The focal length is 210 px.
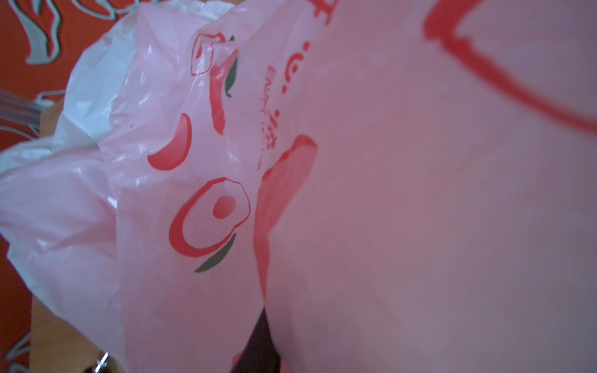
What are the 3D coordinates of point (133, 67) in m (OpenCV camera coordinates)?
(-0.189, -0.118, 0.233)

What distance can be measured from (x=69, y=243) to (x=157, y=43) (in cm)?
20.3

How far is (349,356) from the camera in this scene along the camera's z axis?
6.2 centimetres

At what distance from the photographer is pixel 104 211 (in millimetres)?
193

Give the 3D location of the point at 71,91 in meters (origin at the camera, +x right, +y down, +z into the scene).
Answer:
(-0.298, -0.107, 0.269)

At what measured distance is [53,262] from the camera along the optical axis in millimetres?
172

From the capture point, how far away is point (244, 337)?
0.571 feet

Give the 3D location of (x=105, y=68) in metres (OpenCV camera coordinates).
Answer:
(-0.253, -0.134, 0.268)

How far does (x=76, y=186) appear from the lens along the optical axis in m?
0.187

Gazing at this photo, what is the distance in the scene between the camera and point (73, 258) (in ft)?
0.574

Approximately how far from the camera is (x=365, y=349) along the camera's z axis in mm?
87

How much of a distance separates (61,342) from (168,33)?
16.19 inches

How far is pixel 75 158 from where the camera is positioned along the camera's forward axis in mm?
189

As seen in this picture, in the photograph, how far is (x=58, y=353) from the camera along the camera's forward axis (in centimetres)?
28.8
